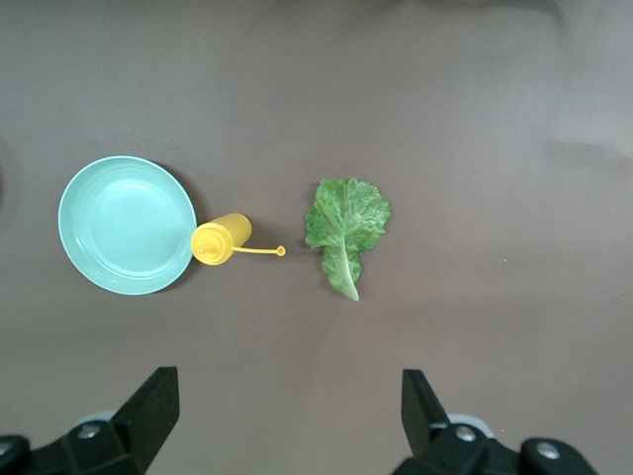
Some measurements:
Tallying items from right to left across the image, does the lettuce leaf get tallied before the yellow squeeze bottle at (x=219, y=237)? yes
Is this statement true or false: the lettuce leaf is not to the left of the yellow squeeze bottle at (x=219, y=237)? true
